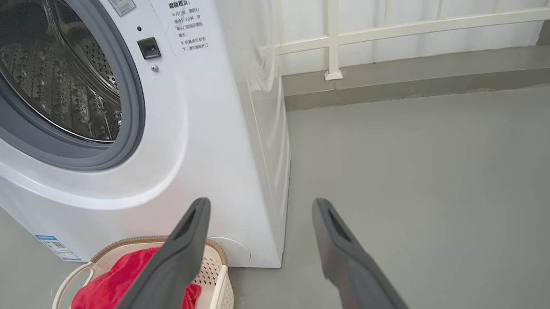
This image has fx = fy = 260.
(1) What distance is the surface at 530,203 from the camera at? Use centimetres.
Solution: 61.8
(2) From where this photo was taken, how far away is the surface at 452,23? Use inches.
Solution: 45.7
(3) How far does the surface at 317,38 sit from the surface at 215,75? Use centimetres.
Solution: 105.7
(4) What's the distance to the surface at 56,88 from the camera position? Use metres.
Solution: 0.647
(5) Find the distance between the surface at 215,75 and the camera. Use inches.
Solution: 12.1
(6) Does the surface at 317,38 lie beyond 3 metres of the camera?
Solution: no
